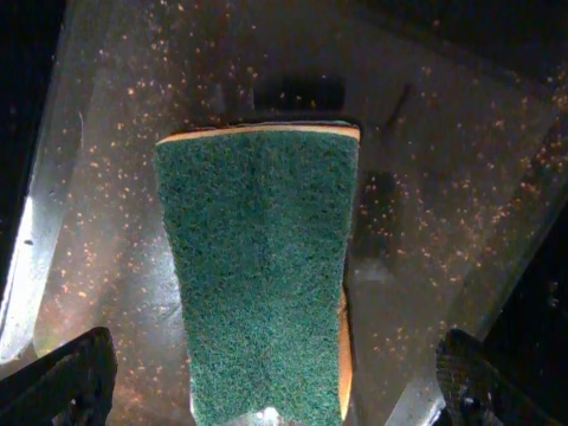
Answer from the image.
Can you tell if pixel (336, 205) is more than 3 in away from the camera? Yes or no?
yes

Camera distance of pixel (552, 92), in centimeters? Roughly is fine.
12 cm

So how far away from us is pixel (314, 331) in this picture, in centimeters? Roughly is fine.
11 cm

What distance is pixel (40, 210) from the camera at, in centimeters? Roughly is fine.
13 cm

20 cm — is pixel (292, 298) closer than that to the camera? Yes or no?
yes

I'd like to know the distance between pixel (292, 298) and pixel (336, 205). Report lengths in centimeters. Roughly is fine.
3 cm

